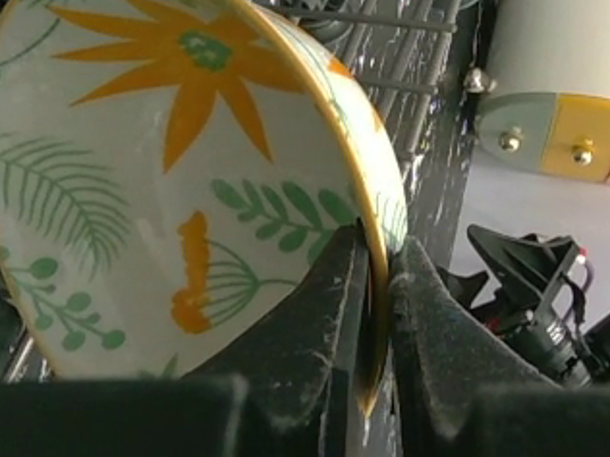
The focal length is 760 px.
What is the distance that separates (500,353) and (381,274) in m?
0.043

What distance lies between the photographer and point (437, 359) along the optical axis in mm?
86

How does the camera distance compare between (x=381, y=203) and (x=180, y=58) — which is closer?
(x=381, y=203)

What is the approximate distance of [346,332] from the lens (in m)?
0.098

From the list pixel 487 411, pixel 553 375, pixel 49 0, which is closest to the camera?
pixel 487 411

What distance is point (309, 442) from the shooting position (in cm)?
5.1

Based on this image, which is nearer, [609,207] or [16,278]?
[16,278]

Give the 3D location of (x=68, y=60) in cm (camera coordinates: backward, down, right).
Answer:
(-17.7, -3.9, -5.4)

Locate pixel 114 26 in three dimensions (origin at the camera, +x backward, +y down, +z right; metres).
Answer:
(-0.168, -0.045, -0.042)

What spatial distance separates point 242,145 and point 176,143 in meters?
0.018

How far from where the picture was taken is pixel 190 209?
19.4 cm

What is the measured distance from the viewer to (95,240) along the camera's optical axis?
198 millimetres

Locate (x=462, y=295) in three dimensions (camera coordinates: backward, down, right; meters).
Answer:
(-0.682, 0.061, 0.143)

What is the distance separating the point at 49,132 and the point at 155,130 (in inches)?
0.99

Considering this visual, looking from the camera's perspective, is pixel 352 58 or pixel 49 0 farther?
pixel 352 58

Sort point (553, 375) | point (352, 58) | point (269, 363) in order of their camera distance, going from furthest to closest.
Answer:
1. point (553, 375)
2. point (352, 58)
3. point (269, 363)

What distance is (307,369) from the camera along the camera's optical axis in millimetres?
85

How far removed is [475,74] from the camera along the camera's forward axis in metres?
0.731

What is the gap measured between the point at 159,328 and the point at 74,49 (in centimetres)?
7.2

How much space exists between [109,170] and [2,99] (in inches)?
1.15

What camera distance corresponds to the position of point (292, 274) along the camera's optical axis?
7.39 inches

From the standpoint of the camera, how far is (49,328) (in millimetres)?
197

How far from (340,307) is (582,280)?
746 mm
